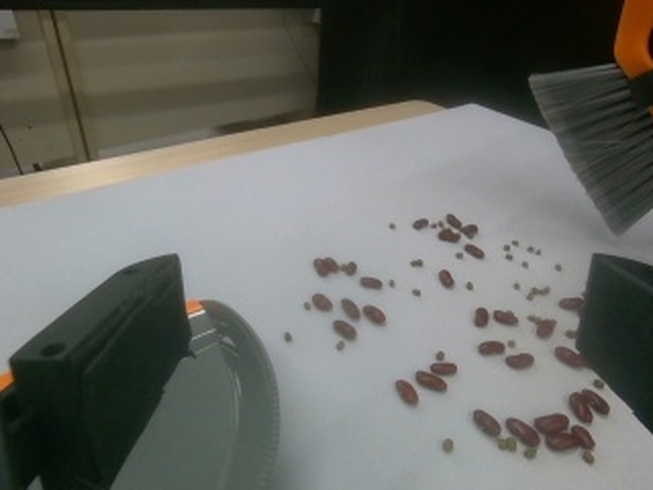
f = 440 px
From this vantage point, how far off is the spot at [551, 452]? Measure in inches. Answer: About 8.0 in.
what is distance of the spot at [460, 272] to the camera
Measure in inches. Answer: About 12.4 in.
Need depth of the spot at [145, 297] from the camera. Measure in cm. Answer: About 7.9 cm.
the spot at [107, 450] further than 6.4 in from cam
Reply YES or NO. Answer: NO.
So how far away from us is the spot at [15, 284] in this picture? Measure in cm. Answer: About 27.2 cm.
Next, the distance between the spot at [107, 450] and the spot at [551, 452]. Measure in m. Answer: About 0.206 m.
